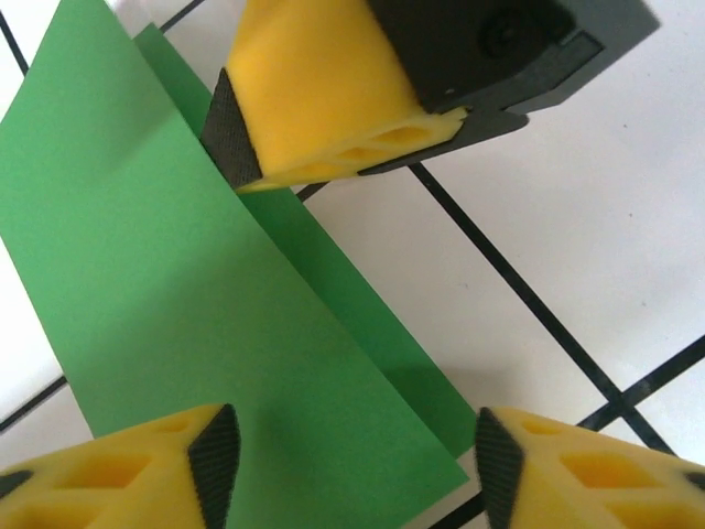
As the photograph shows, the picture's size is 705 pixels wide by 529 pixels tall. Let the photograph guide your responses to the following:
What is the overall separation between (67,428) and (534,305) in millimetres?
152

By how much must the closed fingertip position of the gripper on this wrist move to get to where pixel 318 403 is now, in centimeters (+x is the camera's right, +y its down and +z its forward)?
(-0.8, -0.4, 0.1)

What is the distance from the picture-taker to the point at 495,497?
8.2 centimetres

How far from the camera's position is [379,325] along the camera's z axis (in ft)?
0.412

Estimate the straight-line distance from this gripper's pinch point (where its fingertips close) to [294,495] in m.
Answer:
0.021

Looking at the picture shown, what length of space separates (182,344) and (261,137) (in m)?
0.055

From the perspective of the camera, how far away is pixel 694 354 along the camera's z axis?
4.14 inches

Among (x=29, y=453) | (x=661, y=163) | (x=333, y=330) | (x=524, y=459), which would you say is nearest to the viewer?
(x=524, y=459)

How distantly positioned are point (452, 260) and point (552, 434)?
0.194ft

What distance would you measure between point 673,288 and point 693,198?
25 millimetres

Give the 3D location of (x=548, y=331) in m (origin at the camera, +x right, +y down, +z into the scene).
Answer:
(0.052, 0.017, 0.114)

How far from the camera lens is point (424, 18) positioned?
0.198 feet

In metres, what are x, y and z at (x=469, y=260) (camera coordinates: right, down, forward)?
(0.034, -0.002, 0.124)

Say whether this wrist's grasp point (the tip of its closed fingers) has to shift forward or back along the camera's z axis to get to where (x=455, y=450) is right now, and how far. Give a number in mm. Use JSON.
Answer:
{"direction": "forward", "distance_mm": 19}

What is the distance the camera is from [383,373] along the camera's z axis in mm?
122

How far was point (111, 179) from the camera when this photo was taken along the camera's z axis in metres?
0.120

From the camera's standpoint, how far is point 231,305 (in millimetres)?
103

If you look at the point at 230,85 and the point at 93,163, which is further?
the point at 93,163

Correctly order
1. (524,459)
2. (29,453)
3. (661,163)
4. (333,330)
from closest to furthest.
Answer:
(524,459) < (333,330) < (661,163) < (29,453)

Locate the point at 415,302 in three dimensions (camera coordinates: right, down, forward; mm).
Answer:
(19, 10, 125)

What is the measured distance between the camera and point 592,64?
2.24 inches

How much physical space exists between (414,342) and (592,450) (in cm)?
5.7

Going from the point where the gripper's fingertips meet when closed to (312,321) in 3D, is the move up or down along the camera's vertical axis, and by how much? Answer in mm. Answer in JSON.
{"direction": "up", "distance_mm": 22}

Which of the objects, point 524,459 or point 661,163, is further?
point 661,163

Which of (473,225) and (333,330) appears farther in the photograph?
(473,225)

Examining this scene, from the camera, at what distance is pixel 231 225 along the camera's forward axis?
0.348 ft

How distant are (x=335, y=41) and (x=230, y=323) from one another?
2.55 inches
